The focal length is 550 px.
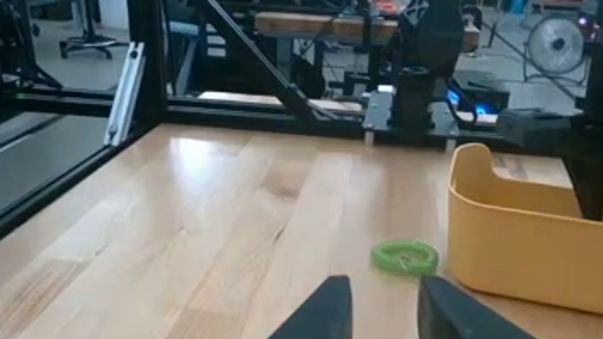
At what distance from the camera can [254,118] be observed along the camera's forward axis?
2.641 feet

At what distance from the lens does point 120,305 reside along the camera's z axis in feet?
1.308

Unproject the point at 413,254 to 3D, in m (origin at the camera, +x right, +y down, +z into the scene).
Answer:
(0.097, 0.074, 0.473)

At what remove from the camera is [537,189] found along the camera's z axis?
506mm

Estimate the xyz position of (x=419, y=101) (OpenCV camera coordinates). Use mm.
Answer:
(157, -89, 738)

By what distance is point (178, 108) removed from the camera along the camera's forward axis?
0.829m

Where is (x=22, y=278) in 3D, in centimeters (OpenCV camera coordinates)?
(-21.6, 8.5, 43.0)

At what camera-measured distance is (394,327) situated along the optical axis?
382 millimetres

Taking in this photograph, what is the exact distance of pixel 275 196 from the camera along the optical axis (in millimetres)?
586

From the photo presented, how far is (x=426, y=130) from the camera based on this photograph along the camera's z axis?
75.3 cm

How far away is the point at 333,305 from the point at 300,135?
70.2 centimetres

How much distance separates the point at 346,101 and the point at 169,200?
0.375 metres

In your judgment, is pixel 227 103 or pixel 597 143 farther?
pixel 227 103

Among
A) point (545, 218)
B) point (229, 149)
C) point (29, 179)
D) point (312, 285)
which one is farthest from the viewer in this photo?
point (229, 149)

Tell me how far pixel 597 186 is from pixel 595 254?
76mm

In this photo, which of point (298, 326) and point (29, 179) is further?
point (29, 179)

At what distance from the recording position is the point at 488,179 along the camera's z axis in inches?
19.99

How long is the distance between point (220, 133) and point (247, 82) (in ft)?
0.518

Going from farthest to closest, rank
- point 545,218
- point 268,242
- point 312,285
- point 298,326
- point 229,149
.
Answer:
point 229,149 > point 268,242 > point 312,285 > point 545,218 > point 298,326

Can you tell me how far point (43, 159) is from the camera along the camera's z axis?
66.4 centimetres

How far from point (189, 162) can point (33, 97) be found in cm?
34.9

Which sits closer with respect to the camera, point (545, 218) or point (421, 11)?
point (545, 218)

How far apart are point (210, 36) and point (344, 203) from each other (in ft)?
1.438
